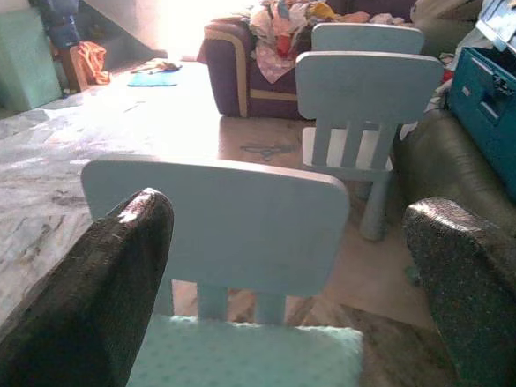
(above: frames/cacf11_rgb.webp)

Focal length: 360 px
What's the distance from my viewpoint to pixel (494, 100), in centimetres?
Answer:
I'd estimate 82.7 centimetres.
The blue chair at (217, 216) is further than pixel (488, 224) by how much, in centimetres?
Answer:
Roughly 42.2 centimetres.
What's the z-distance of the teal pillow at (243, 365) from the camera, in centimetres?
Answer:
Somewhere near 43.5 centimetres.
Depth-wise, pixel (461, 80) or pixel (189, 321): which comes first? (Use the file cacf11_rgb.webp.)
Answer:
Pretty sure it's pixel (189, 321).
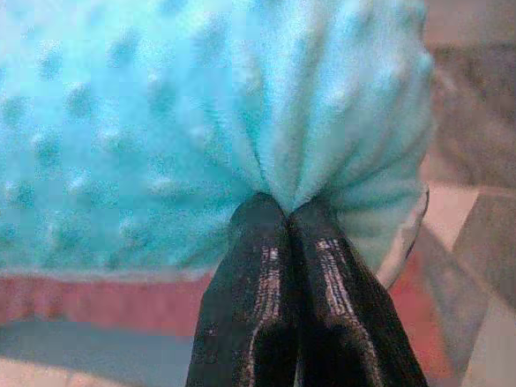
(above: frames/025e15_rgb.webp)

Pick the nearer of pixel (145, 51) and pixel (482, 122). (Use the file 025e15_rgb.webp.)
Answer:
The closer one is pixel (145, 51).
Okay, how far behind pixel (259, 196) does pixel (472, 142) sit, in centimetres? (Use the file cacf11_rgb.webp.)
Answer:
Depth difference is 44.6 centimetres.
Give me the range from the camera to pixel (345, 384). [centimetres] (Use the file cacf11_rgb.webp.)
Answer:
It's 43.0 centimetres away.
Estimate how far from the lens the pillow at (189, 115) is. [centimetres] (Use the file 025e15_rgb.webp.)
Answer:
It's 9.2 centimetres away.
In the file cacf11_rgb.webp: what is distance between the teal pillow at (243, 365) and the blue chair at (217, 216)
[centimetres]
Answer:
They're about 19.2 centimetres apart.
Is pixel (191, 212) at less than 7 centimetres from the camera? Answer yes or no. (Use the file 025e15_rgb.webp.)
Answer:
no
